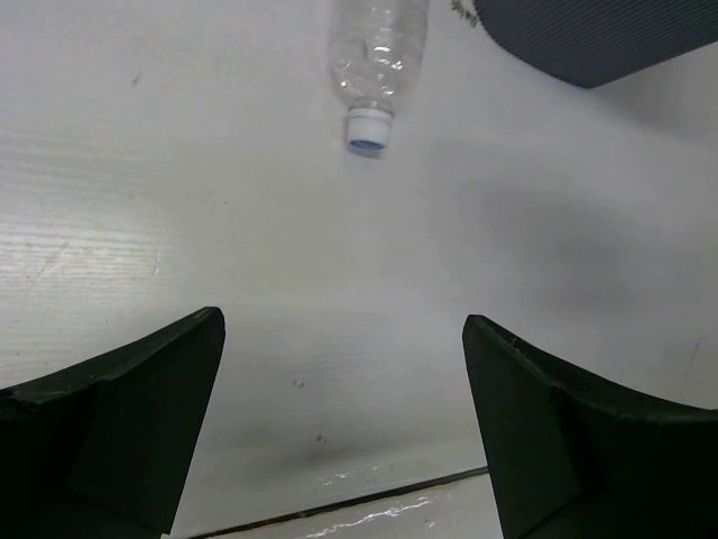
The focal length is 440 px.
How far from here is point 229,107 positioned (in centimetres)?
28.2

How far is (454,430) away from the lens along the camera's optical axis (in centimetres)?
34.5

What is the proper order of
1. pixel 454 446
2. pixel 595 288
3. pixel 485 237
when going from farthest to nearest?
pixel 595 288 → pixel 485 237 → pixel 454 446

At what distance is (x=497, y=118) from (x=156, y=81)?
0.274 metres

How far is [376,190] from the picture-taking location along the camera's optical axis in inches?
12.87

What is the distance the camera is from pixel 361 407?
1.018ft

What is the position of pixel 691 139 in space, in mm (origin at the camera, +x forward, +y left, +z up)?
(527, -402, 162)

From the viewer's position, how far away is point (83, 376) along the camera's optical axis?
8.7cm

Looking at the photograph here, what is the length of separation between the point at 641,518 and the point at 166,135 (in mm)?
281

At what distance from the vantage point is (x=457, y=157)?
0.363m

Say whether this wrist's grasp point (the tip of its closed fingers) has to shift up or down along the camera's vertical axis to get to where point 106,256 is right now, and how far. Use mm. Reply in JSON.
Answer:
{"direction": "up", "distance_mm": 26}

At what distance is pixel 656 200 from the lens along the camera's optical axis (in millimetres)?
488

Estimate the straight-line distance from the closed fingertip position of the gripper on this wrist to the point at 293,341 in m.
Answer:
0.149

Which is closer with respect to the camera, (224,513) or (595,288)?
(224,513)

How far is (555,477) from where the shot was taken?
0.262 ft

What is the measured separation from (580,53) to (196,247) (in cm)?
34.9

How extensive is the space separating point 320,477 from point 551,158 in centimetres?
34.3

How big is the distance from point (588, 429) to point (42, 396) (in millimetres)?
90

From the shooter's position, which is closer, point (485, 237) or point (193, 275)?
point (193, 275)

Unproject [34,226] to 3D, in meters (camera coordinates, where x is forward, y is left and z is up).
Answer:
(0.232, 0.173, 0.025)

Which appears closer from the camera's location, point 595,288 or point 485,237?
point 485,237

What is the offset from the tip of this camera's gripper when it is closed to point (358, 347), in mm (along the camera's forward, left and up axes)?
(163, -6, -35)

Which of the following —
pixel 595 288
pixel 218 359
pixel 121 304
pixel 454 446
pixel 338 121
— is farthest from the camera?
pixel 595 288

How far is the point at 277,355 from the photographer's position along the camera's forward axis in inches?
11.26

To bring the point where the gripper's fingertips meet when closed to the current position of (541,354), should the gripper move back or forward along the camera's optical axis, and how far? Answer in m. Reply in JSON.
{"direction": "back", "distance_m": 0.044}

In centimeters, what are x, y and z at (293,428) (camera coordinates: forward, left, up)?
(28.7, 4.3, -10.1)

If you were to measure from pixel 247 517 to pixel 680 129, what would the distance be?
1.992 ft
